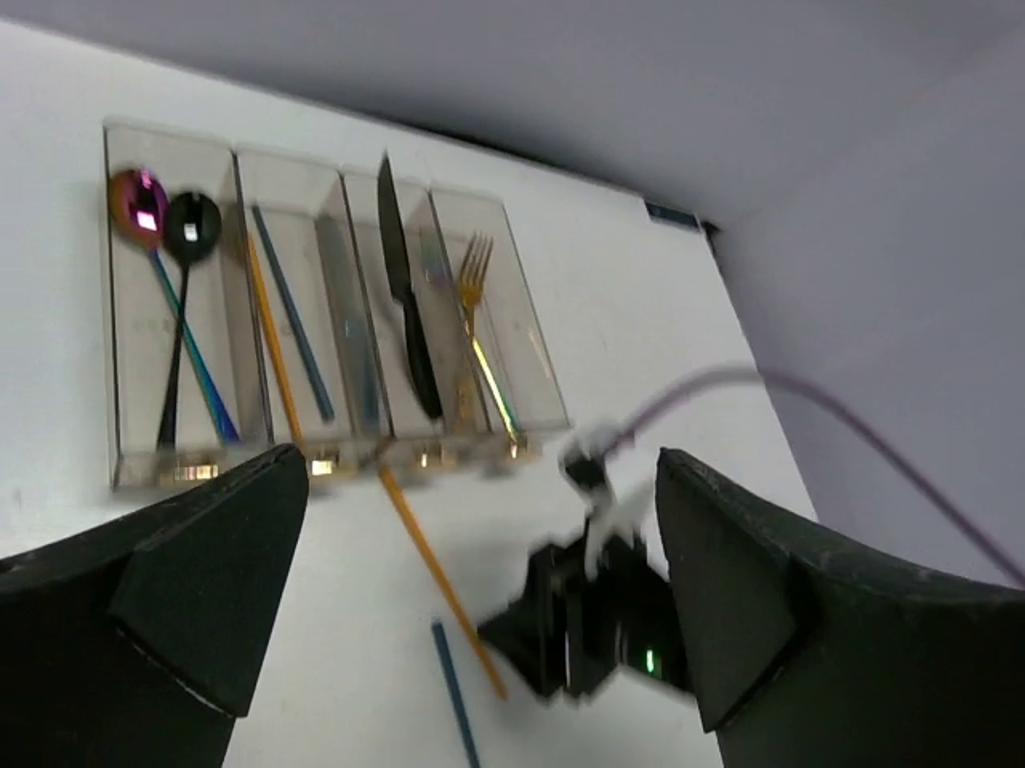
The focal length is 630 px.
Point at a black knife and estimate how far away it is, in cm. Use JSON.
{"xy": [393, 239], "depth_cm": 50.2}
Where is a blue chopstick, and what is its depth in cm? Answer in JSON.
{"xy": [436, 628], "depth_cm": 43.7}
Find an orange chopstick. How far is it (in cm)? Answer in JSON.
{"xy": [389, 480], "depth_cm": 46.2}
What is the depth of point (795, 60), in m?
0.659
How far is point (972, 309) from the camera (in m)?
0.685
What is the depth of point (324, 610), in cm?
40.4
